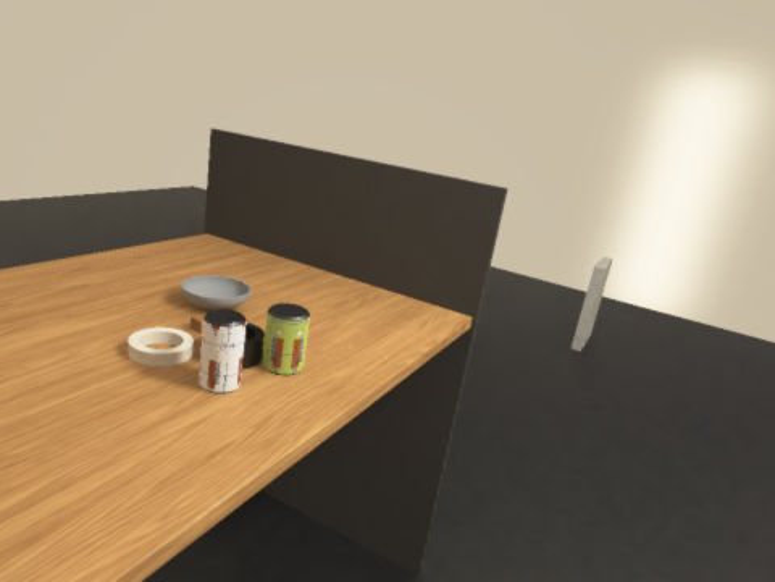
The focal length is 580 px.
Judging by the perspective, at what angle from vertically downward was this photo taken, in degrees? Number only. 72
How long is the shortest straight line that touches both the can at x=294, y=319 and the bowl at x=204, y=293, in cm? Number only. 20.4
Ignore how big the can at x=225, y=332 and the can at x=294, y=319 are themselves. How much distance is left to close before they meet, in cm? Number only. 6.2
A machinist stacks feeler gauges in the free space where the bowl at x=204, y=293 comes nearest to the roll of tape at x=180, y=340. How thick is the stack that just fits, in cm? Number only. 13.9
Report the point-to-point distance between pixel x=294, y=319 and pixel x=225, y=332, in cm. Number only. 13.5
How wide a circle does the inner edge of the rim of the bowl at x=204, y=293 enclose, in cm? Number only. 14.2
